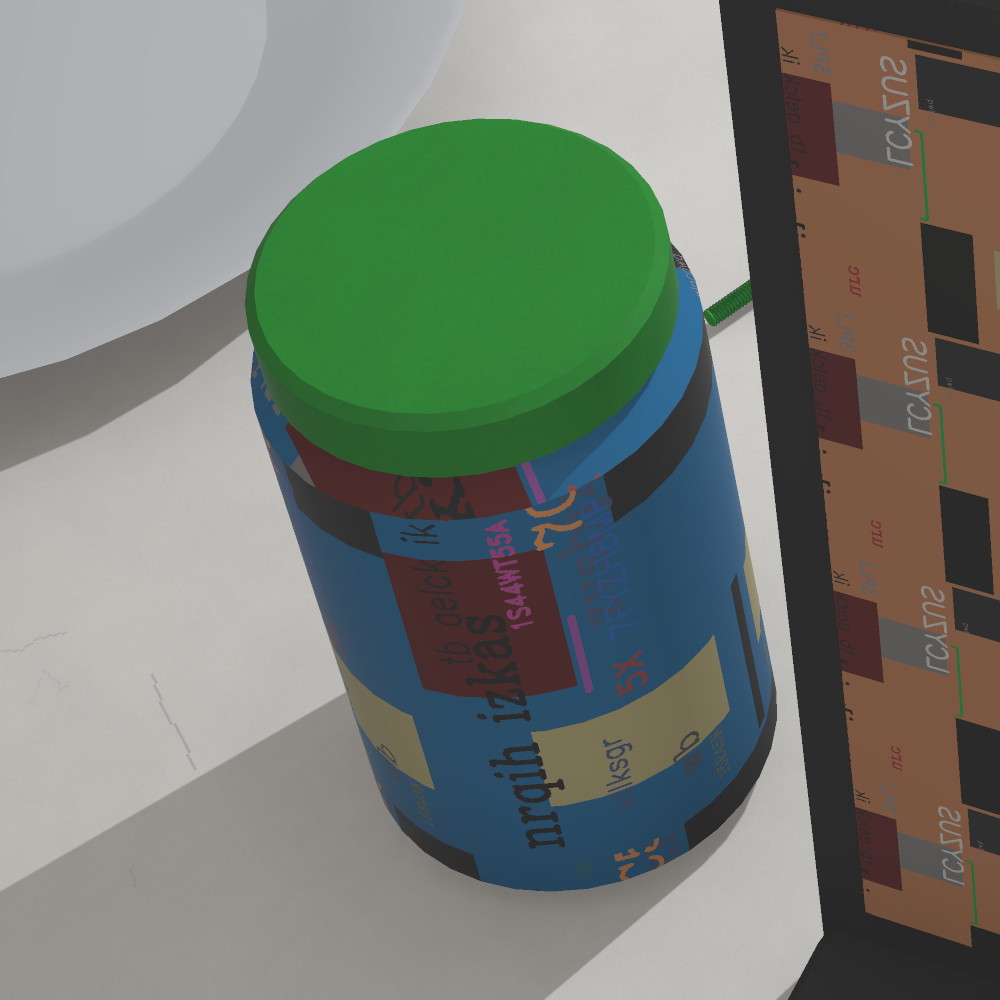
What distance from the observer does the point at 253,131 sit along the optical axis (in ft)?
2.782

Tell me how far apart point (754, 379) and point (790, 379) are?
19.6 cm

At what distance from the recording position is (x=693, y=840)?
2.309 ft

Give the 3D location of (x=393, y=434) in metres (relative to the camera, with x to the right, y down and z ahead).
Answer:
(-0.017, -0.010, 0.618)

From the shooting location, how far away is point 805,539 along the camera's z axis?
2.012 ft

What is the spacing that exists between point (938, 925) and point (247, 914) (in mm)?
132

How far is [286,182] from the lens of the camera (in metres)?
0.822

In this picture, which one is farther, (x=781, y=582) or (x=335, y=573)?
(x=781, y=582)

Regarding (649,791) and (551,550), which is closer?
(551,550)

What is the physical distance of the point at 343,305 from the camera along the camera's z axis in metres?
0.635

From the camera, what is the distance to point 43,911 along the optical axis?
729 millimetres

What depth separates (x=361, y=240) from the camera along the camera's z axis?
0.644 meters

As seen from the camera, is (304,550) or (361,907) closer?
(304,550)

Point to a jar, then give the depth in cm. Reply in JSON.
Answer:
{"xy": [515, 500], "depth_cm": 62.6}

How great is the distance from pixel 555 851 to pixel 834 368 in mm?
145

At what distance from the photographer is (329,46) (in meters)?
0.857

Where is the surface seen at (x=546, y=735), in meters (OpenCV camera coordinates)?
(0.008, 0.040, 0.670)

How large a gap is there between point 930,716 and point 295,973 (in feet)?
0.470
